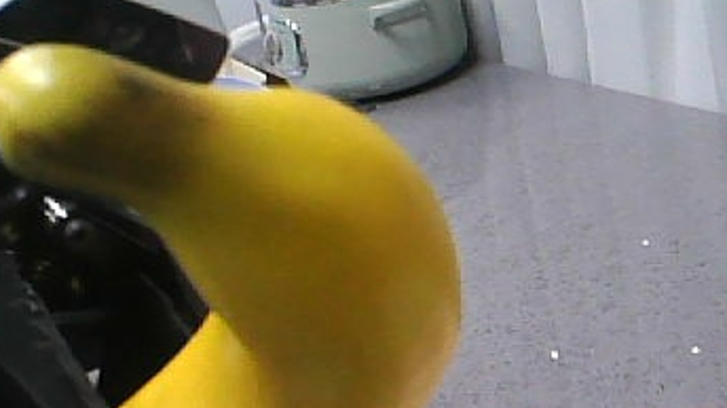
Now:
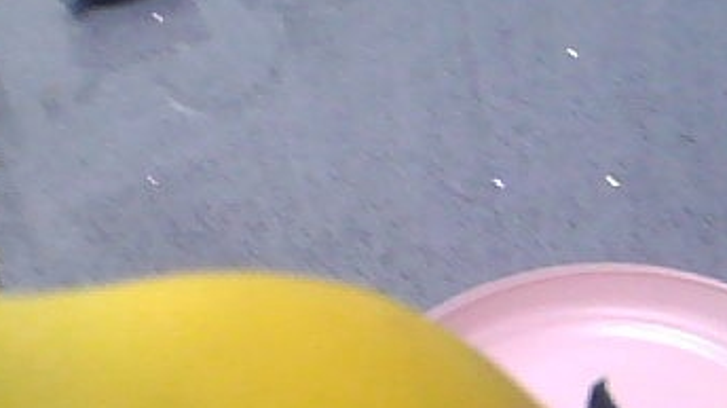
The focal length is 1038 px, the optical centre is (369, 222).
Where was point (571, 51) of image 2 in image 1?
[645, 242]
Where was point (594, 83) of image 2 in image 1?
[669, 268]
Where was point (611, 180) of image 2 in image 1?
[693, 349]
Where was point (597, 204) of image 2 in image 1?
[682, 368]
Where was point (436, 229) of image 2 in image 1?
[538, 391]
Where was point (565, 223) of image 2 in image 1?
[656, 385]
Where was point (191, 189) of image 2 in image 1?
hidden
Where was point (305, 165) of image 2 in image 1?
hidden
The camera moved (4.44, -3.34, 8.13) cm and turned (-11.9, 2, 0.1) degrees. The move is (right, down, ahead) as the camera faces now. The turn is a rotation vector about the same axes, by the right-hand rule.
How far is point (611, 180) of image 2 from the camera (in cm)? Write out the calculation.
Match in image 1: (693, 349)
Lens distortion: small
With the camera's turn undone = (693, 349) rotated by (11.9, -2, -0.1) degrees = (652, 132)
Parallax in y = 132 − 180 = -48 px
Pixels from centre = 132 − 222 = -90 px
Depth = (focal length × move down − pixels from centre × move ahead) / parallax = (1038 × (-3.34) − (-90) × 8.13) / (-48) = (-3466.92 − (-731.7)) / (-48) = -2735.22 / (-48) = 57.0 cm
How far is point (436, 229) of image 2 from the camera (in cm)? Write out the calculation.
Match in image 1: (538, 391)
Lens distortion: small
With the camera's turn undone = (538, 391) rotated by (11.9, -2, -0.1) degrees = (499, 173)
Parallax in x = 499 − 436 = 63 px
Pixels from centre = 499 − 369 = 130 px
Depth = (focal length × move right − pixels from centre × move ahead) / parallax = (1038 × 4.44 − 130 × 8.13) / 63 = (4608.72 − 1056.9) / 63 = 3551.82 / 63 = 56.4 cm
